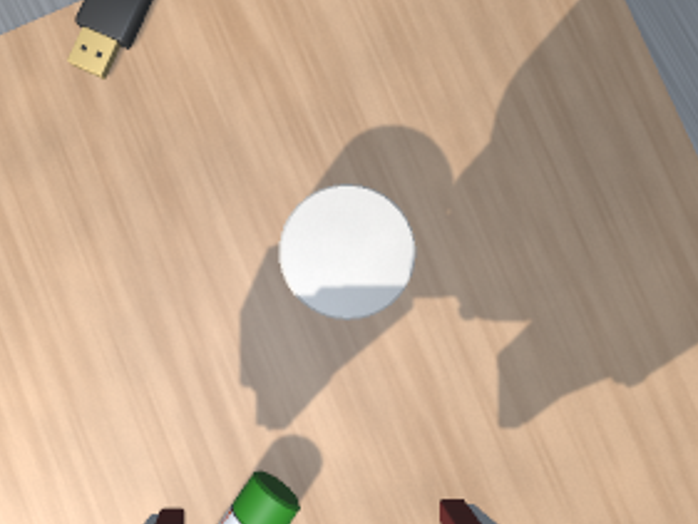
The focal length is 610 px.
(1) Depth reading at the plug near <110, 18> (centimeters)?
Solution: 18
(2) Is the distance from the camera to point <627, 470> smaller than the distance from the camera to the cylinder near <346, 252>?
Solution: No.
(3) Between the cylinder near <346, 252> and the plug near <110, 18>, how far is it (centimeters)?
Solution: 10
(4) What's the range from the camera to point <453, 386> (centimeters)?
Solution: 19
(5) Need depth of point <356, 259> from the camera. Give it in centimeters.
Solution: 16
